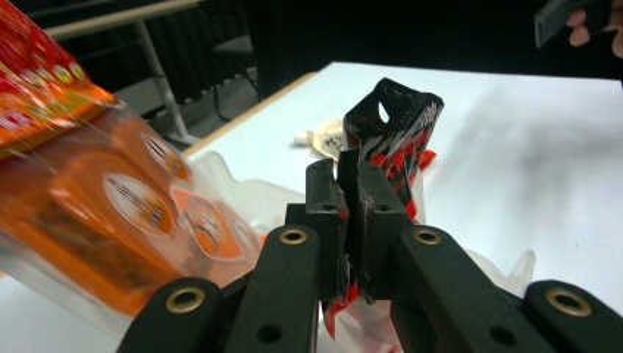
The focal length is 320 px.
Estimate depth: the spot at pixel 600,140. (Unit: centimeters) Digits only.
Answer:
37
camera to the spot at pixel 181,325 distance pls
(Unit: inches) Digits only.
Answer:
2
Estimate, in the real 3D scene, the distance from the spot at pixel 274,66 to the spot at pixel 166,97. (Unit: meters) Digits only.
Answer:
0.61
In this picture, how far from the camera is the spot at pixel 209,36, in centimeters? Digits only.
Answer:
234
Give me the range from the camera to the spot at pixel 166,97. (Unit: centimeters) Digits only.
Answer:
170
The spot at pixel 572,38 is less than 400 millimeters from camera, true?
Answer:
Yes.
